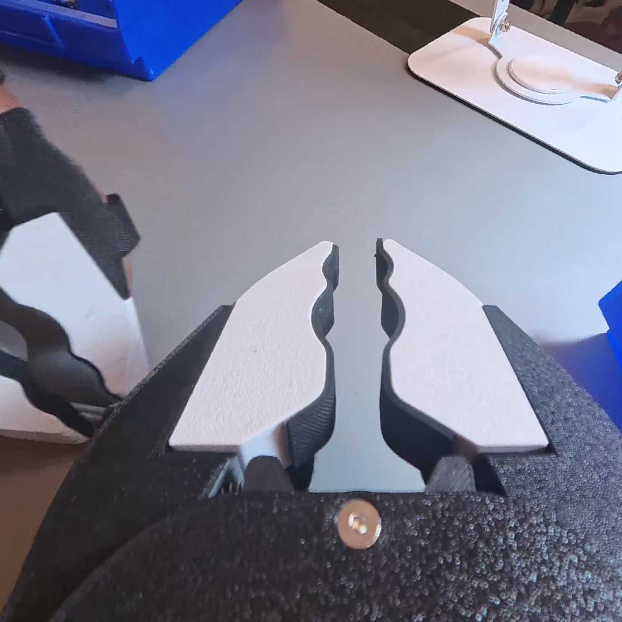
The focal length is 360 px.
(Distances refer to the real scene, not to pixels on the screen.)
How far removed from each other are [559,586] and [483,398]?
1.19 inches

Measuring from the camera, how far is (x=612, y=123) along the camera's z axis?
27.7 cm

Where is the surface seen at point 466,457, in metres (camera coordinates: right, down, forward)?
(0.027, 0.025, 0.064)

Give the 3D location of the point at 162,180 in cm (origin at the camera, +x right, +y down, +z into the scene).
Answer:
(-10.4, -9.6, 26.6)

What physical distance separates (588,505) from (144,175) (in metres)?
0.296

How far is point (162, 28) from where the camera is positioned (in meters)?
0.298

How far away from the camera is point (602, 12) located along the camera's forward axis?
5.802 ft

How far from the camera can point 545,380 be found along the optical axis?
7.1cm

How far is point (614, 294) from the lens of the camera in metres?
0.169

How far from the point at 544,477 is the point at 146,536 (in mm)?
59

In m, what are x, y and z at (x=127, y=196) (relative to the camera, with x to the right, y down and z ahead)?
(-0.123, -0.081, 0.260)

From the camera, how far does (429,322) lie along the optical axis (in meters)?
0.087

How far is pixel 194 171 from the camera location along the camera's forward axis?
0.269m

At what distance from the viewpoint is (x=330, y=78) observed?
0.318 metres

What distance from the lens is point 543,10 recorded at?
1.762 m

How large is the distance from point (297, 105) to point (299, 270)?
0.839 feet

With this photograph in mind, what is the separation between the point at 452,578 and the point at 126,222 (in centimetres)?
16.4

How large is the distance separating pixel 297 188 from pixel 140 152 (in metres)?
0.122
